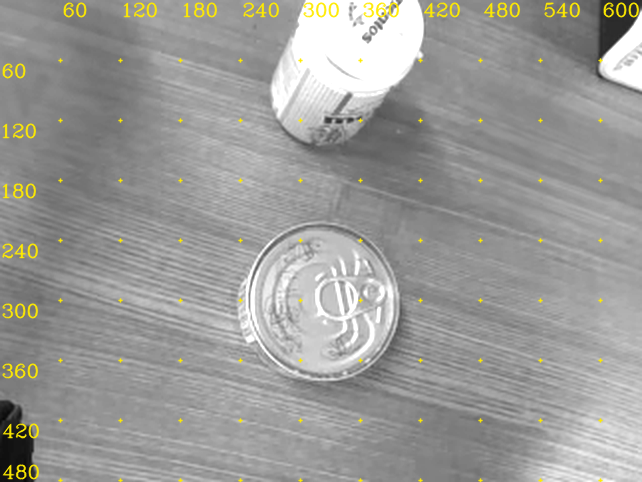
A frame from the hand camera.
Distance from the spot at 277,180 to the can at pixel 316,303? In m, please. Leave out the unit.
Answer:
0.079
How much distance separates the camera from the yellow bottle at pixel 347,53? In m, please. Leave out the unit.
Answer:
0.271
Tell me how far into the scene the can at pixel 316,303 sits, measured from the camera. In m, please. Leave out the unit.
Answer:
0.308
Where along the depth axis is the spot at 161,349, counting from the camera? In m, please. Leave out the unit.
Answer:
0.317
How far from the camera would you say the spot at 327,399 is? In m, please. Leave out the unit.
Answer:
0.332
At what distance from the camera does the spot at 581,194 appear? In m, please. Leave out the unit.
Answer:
0.402
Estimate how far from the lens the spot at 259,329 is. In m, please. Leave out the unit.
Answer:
0.301
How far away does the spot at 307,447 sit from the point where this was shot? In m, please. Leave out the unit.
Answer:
0.324
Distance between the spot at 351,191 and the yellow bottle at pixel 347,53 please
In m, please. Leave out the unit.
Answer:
0.105
